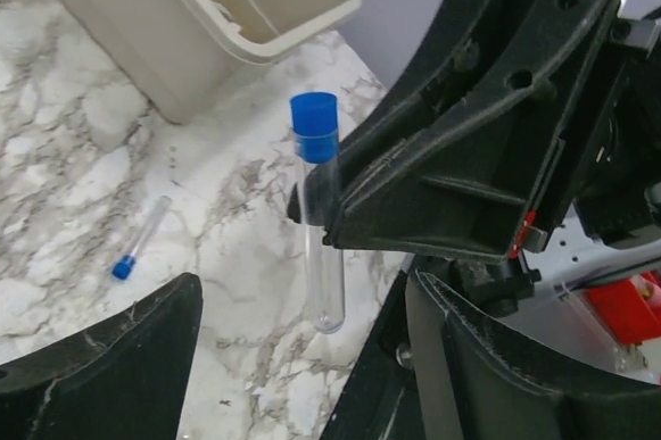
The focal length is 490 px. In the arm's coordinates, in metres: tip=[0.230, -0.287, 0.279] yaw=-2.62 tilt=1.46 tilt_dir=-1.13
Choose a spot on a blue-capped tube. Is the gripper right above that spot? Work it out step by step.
Blue-capped tube: pixel (313, 105)
Spot straight below the gripper: (78, 418)
Error right in the image ≈ -0.023 m (measured parallel to the ground, though from here the point appears right of the landing spot)
Error up in the image ≈ 0.032 m
Image right, in the arm's axes = (cos(yaw), sin(yaw)) = (cos(-2.62), sin(-2.62)) = (-0.867, -0.498)
Image up, in the arm's axes = (-sin(yaw), cos(yaw)) = (0.498, -0.867)
Move = error right × image right + error up × image up = -0.023 × (-0.867, -0.498) + 0.032 × (0.498, -0.867) = (0.036, -0.016) m
Target = tip + move = (0.230, -0.287) + (0.036, -0.016) = (0.266, -0.303) m
Length of the move = √(0.036² + (-0.016)²) = 0.039 m
Lined up (within 0.02 m)? 0.039 ≥ 0.02, so no
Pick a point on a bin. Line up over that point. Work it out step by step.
Bin: pixel (196, 10)
Spot straight below the gripper: (78, 418)
Error right in the image ≈ -0.021 m (measured parallel to the ground, though from here the point appears right of the landing spot)
Error up in the image ≈ 0.248 m
Image right, in the arm's axes = (cos(yaw), sin(yaw)) = (cos(-2.62), sin(-2.62)) = (-0.867, -0.498)
Image up, in the arm's axes = (-sin(yaw), cos(yaw)) = (0.498, -0.867)
Move = error right × image right + error up × image up = -0.021 × (-0.867, -0.498) + 0.248 × (0.498, -0.867) = (0.142, -0.205) m
Target = tip + move = (0.230, -0.287) + (0.142, -0.205) = (0.372, -0.492) m
Length of the move = √(0.142² + (-0.205)²) = 0.249 m
Lined up already (within 0.02 m)? 0.249 ≥ 0.02, so no
